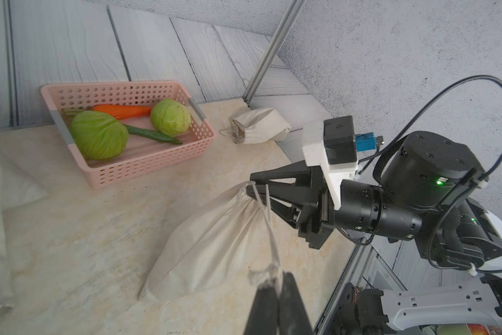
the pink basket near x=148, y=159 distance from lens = 45 centimetres
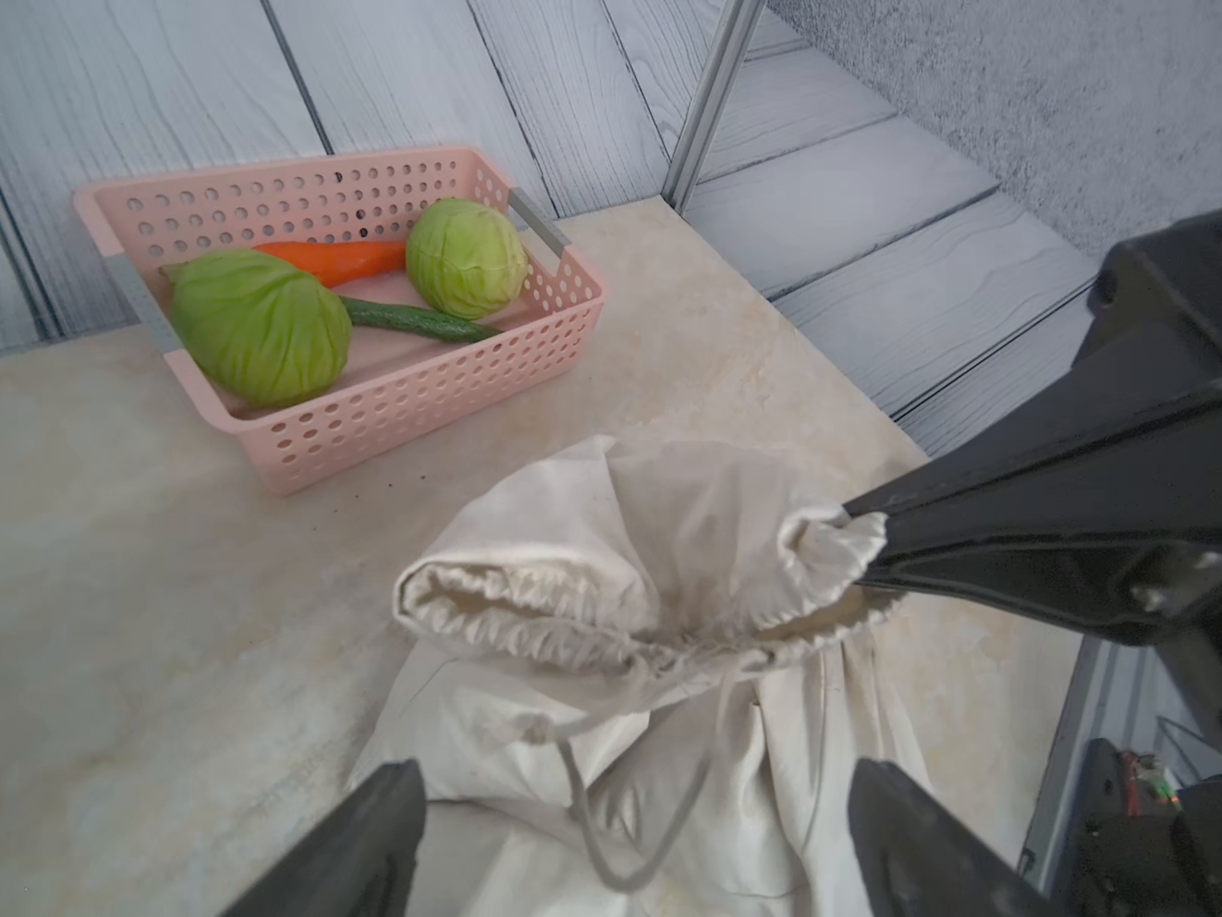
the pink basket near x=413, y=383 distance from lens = 33 centimetres
